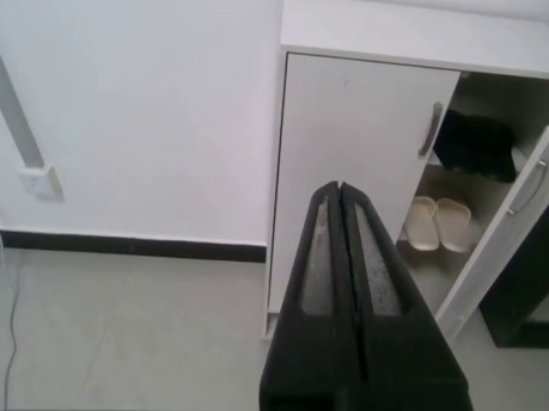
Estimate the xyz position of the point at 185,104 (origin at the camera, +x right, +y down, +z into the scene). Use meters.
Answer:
(-0.183, -0.211, 0.843)

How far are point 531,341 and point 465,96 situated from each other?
0.680 m

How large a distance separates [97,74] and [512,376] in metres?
1.197

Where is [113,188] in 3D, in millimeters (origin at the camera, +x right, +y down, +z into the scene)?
(-397, -43, 1008)

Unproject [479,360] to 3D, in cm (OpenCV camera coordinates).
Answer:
(53.8, 40.7, 97.6)

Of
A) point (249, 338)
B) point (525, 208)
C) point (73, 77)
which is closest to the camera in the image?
point (525, 208)

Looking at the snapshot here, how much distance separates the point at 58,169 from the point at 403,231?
0.814m

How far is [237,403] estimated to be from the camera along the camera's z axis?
2.864 ft

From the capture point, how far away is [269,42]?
0.740 meters

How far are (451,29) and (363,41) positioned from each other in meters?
0.191

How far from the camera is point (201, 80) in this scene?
807 mm

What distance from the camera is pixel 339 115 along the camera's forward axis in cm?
54.0

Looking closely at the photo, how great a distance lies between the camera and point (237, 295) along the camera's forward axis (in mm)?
1083

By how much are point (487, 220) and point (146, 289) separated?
0.872m

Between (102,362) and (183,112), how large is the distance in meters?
0.608

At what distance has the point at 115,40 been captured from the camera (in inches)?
30.02

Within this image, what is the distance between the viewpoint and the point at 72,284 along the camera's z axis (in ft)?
3.573

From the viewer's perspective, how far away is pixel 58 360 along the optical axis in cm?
94.4

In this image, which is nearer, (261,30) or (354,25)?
(354,25)

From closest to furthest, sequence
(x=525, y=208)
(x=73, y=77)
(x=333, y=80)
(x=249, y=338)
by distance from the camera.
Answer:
(x=333, y=80) → (x=525, y=208) → (x=73, y=77) → (x=249, y=338)

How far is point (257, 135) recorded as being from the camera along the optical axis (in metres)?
0.885

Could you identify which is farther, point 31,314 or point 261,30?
point 31,314

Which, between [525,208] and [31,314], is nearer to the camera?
[525,208]
